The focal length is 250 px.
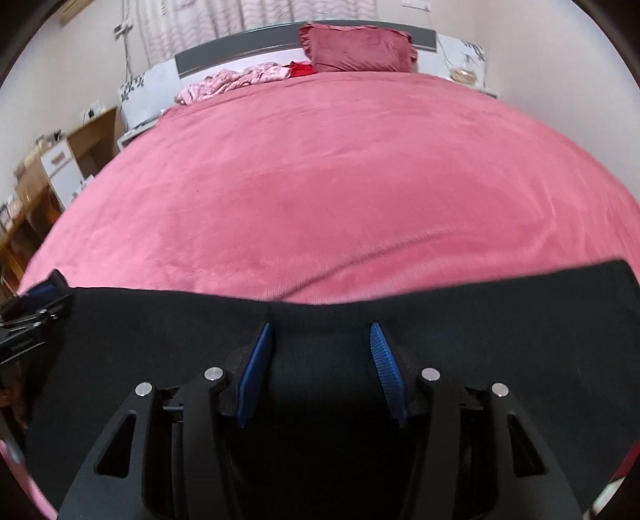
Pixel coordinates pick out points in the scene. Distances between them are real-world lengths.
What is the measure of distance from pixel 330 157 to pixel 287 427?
28.0cm

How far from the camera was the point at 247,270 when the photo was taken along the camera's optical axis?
0.165 meters

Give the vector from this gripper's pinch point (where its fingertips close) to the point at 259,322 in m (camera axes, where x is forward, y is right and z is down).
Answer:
(0.002, -0.035, -0.006)

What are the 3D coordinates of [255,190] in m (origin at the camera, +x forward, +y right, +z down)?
(0.242, -0.067, -0.081)

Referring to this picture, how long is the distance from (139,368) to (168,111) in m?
1.426

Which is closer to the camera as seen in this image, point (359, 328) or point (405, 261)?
point (359, 328)

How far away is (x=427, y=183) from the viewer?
0.232 metres

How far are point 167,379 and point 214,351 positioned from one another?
0.036m

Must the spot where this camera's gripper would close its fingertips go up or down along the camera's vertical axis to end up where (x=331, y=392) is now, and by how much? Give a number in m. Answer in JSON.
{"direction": "down", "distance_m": 0.022}

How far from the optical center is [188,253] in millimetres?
189

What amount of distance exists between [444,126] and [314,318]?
0.440m

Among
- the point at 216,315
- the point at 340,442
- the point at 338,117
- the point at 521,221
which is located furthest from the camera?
the point at 338,117

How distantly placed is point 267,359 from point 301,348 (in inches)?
0.76

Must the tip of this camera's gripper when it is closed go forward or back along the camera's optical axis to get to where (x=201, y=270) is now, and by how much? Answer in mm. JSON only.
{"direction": "forward", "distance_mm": 42}

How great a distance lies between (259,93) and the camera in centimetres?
73.2

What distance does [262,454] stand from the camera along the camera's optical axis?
0.088 m

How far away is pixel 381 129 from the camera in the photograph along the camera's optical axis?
0.343m

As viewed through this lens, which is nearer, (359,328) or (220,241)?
(359,328)

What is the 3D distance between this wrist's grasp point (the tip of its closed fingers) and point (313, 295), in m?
0.026

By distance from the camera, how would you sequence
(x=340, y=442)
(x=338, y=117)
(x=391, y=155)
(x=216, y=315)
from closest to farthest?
1. (x=340, y=442)
2. (x=216, y=315)
3. (x=391, y=155)
4. (x=338, y=117)

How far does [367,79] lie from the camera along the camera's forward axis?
805 mm

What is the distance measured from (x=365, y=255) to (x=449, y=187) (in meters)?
0.144

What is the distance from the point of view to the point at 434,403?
2.38 inches

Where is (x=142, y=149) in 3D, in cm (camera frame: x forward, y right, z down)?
(51.2, -51.6, -34.2)

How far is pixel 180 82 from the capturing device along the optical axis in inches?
44.44

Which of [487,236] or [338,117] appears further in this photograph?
[338,117]

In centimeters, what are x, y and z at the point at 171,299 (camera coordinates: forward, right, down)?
(14.4, -10.1, 2.2)
